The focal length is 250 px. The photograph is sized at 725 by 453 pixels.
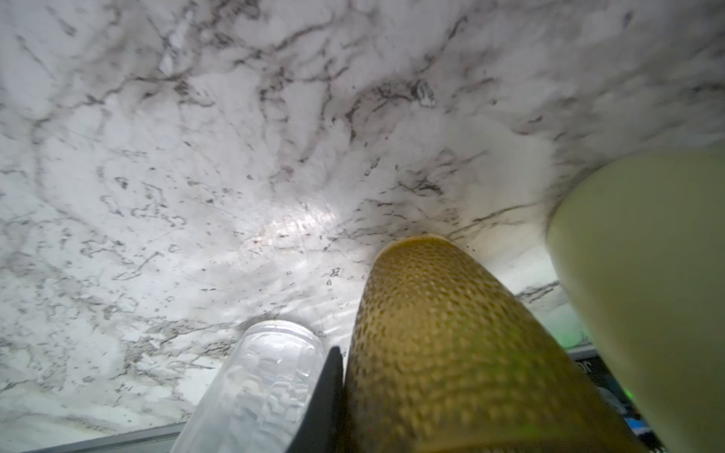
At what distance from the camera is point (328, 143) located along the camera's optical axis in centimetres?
10.1

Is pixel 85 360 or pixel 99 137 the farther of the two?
pixel 85 360

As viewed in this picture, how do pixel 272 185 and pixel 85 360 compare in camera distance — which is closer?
pixel 272 185

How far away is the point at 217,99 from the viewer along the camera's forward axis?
9.5 centimetres

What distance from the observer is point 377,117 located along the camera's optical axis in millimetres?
95

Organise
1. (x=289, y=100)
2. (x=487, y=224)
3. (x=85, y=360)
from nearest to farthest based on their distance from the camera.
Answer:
(x=289, y=100) < (x=487, y=224) < (x=85, y=360)

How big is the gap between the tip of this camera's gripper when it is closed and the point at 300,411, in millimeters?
56

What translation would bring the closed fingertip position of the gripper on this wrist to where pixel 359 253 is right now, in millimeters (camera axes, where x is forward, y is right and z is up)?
(30, 4, 34)

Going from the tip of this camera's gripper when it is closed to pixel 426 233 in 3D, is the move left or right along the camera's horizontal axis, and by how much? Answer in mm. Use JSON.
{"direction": "right", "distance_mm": 36}

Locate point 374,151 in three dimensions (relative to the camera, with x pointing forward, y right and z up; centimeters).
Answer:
(10.1, 0.9, 2.5)

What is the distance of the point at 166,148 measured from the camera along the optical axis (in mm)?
104

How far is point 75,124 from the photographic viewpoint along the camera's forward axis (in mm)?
101

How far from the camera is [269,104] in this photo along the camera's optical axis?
0.312ft

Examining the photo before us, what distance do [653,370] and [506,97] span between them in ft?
0.276

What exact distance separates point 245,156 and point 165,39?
4.3 cm

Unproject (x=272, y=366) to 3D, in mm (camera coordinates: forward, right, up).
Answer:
(136, -43, -75)

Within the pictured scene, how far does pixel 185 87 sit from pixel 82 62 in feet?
0.119

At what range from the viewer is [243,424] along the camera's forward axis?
0.115 meters

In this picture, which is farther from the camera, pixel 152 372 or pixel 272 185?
pixel 152 372

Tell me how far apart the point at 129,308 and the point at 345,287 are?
0.130 metres

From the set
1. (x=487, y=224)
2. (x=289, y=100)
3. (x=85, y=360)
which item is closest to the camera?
(x=289, y=100)

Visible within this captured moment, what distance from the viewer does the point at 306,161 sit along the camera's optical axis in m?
0.104

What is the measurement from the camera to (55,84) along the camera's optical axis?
94mm

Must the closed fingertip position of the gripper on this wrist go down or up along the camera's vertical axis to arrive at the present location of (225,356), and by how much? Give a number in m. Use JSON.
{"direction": "down", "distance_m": 0.036}

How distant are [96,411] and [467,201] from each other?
32.2 centimetres

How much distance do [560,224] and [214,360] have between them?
0.210 m

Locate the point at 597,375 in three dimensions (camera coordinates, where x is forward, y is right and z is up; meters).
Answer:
(0.149, 0.145, -0.087)
